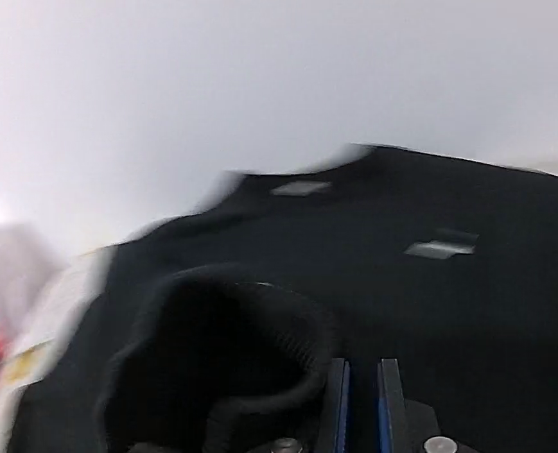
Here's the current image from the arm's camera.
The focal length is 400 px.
Could you estimate how far the surface at (103, 60) is from the camera in cm? No need to be exact.

47 cm

Could you estimate how far the surface at (415, 95) is from the camera in cm? No need to be exact.

42 cm

Could you estimate how far the surface at (259, 181) is from the camera in cm? No need to be exact.

51 cm

Could you estimate how far the surface at (256, 164) is from the camera in cm? No need to be exact.

50 cm

Could you estimate how far the surface at (542, 169) is from the camera in cm? No need to be exact.

38 cm

Could you estimate how far the surface at (475, 353) is from the camera in cm? No need to be exact.

21 cm

